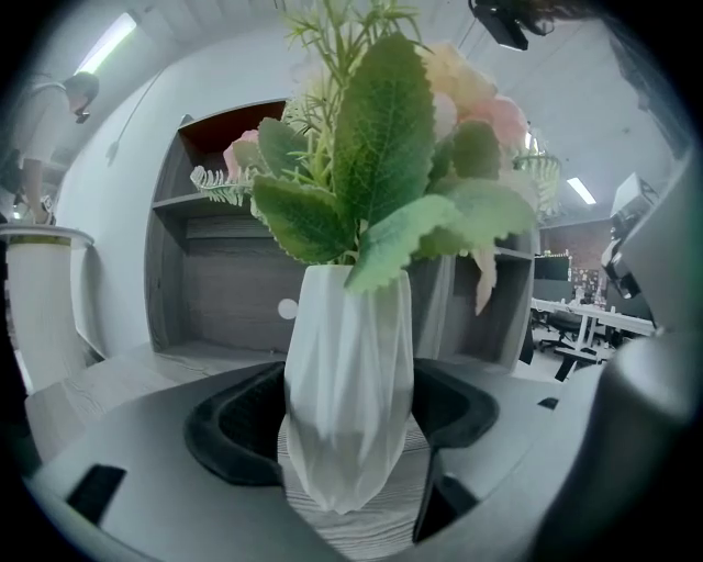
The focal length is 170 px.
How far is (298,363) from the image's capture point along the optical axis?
0.066 metres

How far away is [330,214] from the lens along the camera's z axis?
2.58 inches

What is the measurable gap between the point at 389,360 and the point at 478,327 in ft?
1.624

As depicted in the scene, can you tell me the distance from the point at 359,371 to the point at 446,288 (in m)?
0.258

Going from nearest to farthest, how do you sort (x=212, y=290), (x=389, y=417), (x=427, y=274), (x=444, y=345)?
(x=389, y=417) < (x=427, y=274) < (x=212, y=290) < (x=444, y=345)

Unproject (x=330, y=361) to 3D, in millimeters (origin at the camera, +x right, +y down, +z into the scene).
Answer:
(-8, 31, 59)

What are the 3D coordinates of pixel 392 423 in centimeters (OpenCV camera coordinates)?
(1.9, 6.5, 6.0)

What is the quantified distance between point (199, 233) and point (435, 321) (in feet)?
1.861

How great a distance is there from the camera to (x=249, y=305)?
0.345 meters

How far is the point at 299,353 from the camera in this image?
6.7 cm

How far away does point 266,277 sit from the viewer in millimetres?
346

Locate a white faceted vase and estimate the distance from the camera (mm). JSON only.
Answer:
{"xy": [349, 340], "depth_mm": 59}

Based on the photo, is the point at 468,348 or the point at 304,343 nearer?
the point at 304,343

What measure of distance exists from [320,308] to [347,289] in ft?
0.044

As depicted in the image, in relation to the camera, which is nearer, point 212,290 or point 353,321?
point 353,321

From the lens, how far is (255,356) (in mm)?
327

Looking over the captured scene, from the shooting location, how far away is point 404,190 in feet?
0.198

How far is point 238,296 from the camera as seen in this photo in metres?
0.341
